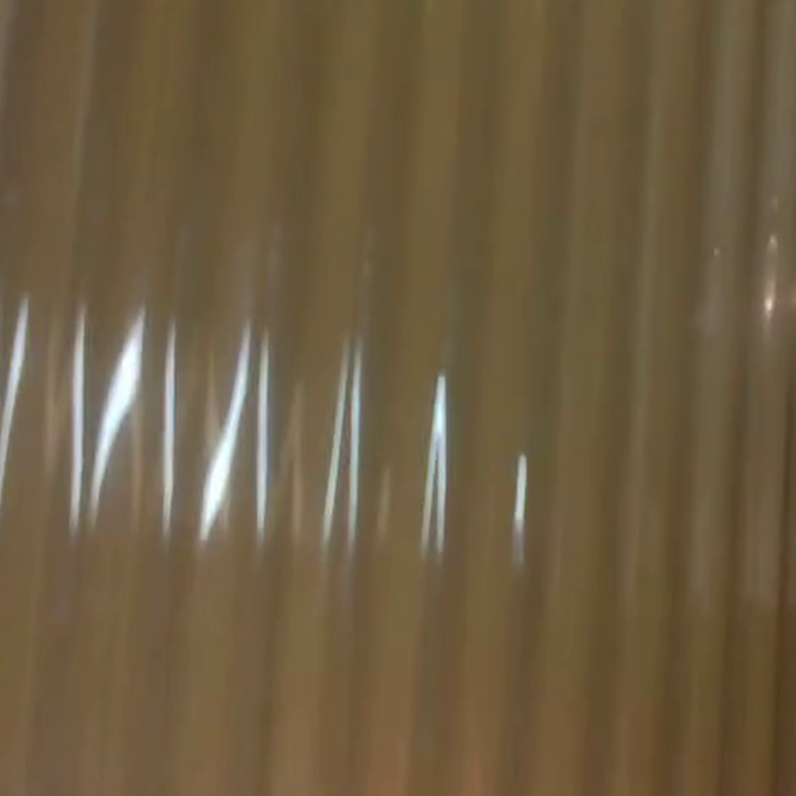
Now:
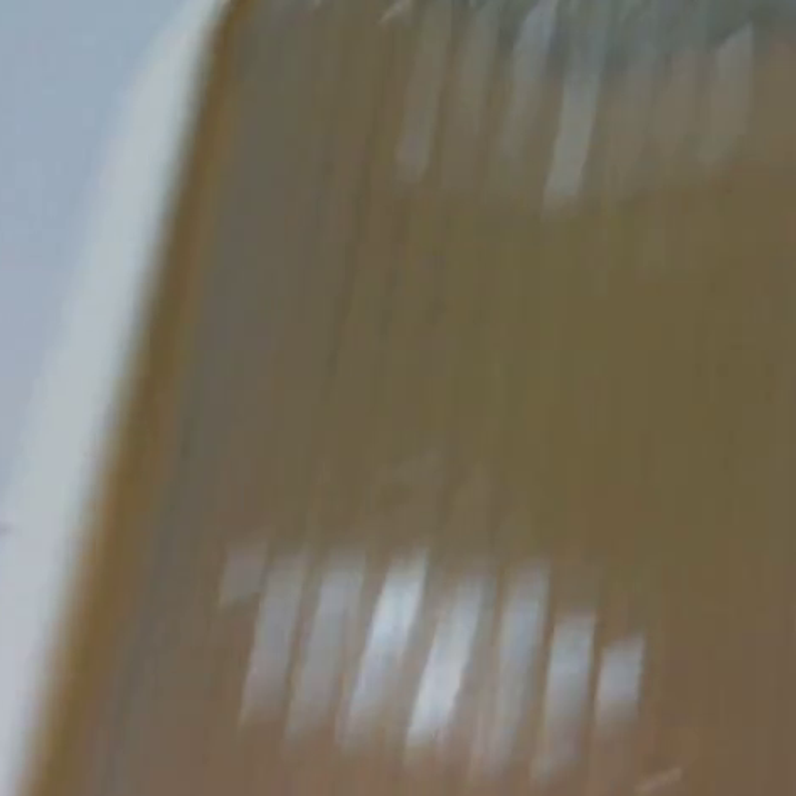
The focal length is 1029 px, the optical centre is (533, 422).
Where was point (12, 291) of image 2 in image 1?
out of view
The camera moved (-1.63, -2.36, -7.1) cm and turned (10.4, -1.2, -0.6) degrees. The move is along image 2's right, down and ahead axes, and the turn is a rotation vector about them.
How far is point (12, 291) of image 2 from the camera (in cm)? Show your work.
Same point in image 1: out of view, so can't triangulate
Depth ≈ 34.2 cm
